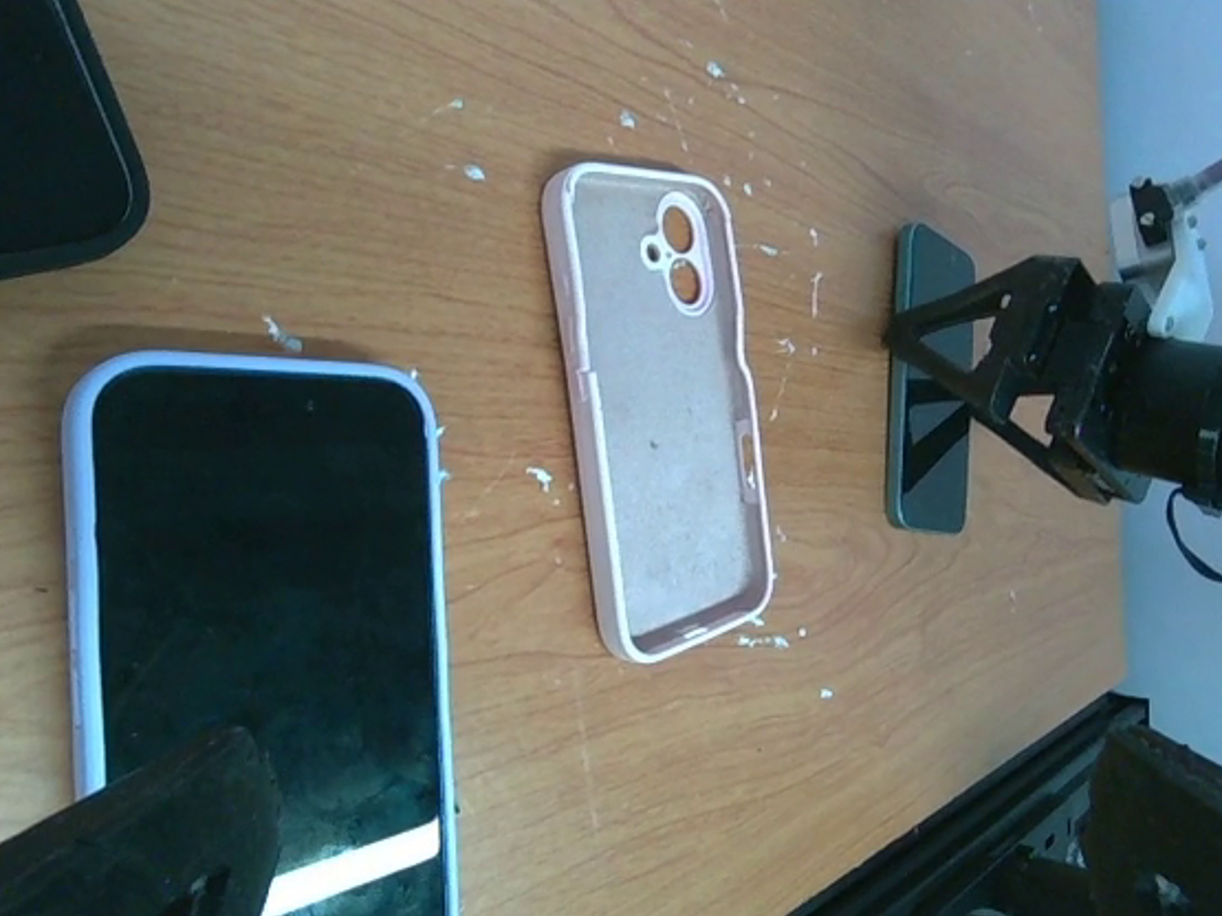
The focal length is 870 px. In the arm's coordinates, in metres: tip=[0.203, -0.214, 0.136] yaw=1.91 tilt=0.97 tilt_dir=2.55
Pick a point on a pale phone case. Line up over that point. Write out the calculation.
Pale phone case: at (657, 357)
Going straight down, the gripper lands at: (234, 670)
Error right in the image ≈ 0.131 m
Error up in the image ≈ 0.084 m
Image right, in the arm's axes = (cos(yaw), sin(yaw)) = (cos(1.91), sin(1.91)) = (-0.333, 0.943)
Image up, in the arm's axes = (-sin(yaw), cos(yaw)) = (-0.943, -0.333)
Move = error right × image right + error up × image up = 0.131 × (-0.333, 0.943) + 0.084 × (-0.943, -0.333) = (-0.123, 0.096) m
Goal = tip + move = (0.203, -0.214) + (-0.123, 0.096) = (0.080, -0.118) m
Length of the move = √((-0.123)² + 0.096²) = 0.156 m
Lined up to begin with (within 0.02 m)? 0.156 ≥ 0.02, so no
